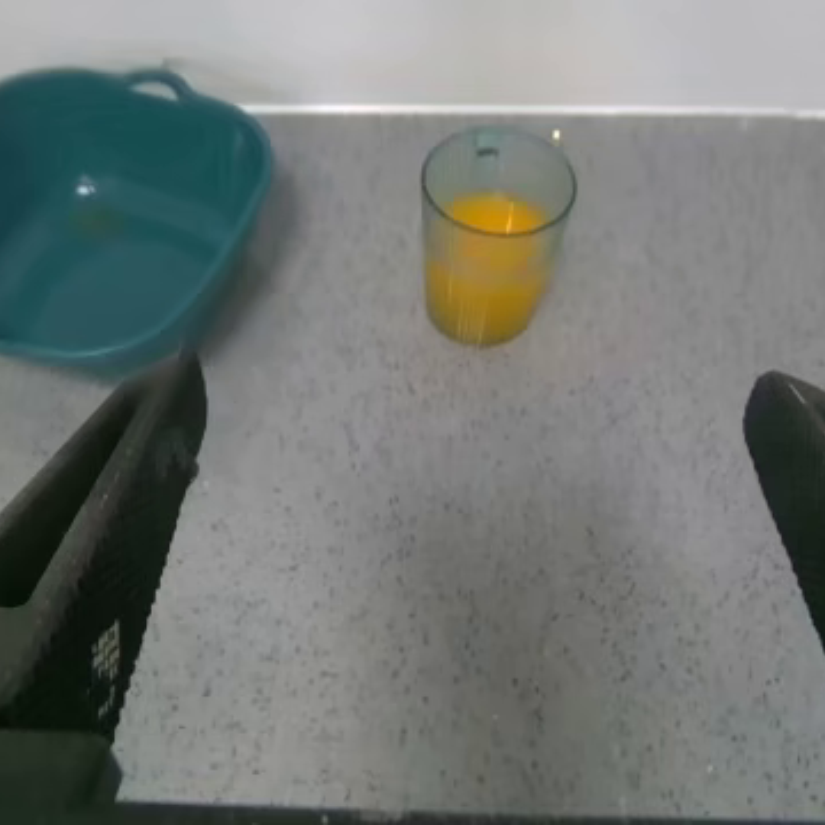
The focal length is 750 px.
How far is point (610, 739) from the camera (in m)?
0.359
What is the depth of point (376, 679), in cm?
37.2
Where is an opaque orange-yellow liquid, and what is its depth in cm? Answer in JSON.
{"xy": [486, 266], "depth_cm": 40.6}
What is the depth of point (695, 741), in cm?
36.0
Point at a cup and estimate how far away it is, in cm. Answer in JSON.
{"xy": [496, 170], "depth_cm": 43.1}
